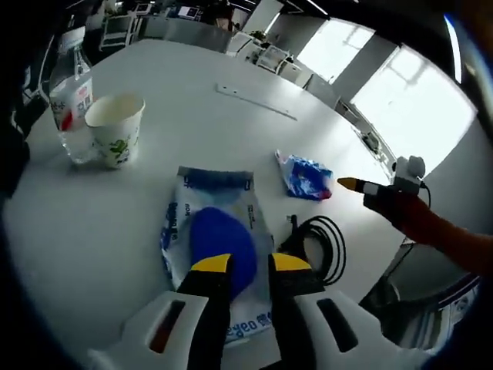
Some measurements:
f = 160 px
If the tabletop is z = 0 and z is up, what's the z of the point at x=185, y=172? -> 2.1 cm
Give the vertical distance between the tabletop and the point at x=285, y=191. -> 0.0 cm
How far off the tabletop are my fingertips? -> 6.5 cm
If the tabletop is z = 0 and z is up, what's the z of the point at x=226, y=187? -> 1.5 cm
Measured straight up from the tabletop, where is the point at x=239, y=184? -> 2.1 cm
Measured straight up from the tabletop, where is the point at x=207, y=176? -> 2.3 cm
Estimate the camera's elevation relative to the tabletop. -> 18.2 cm
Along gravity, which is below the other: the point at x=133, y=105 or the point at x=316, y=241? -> The point at x=316, y=241
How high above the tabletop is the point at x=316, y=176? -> 1.9 cm
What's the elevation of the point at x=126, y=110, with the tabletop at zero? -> 6.3 cm
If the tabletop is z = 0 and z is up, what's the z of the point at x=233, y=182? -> 2.2 cm
